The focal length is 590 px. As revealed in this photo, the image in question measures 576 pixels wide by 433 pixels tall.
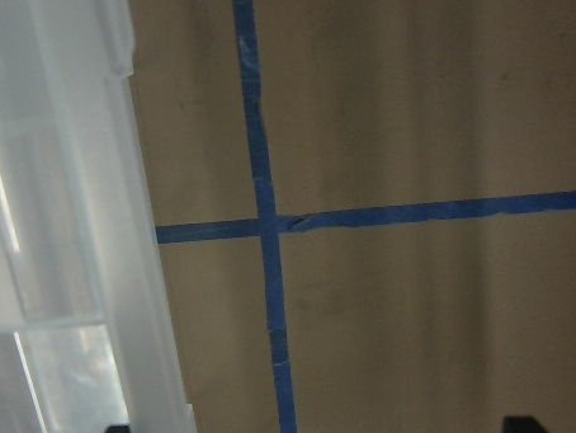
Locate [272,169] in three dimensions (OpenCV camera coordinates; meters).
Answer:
(-0.008, -0.025, 0.308)

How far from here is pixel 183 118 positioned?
0.301 m

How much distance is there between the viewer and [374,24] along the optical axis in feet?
0.938

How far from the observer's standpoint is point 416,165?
12.06 inches

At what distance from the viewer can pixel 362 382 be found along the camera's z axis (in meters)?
0.346

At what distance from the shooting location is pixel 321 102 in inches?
11.70

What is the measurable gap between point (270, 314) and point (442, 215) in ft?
0.356

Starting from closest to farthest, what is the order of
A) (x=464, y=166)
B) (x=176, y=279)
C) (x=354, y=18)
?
(x=354, y=18), (x=464, y=166), (x=176, y=279)

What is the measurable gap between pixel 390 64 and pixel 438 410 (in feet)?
0.664

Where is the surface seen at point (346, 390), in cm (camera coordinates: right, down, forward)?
(3.5, 10.2, 34.7)

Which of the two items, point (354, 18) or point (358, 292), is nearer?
point (354, 18)

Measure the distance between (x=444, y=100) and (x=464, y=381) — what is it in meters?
0.162

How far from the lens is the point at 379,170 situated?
1.008 ft

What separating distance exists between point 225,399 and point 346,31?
21.8 centimetres

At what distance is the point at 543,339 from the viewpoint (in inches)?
13.19

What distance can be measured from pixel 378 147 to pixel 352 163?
0.016 meters

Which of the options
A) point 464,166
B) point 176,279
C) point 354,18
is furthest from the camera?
point 176,279

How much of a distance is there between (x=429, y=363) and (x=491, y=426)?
0.190ft

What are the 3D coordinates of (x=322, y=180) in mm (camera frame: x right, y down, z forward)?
(18, -19, 309)

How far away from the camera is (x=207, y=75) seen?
29.4 centimetres

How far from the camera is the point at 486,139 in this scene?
302 mm

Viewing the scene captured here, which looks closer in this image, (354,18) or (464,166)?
(354,18)

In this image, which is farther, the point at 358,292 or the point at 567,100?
the point at 358,292
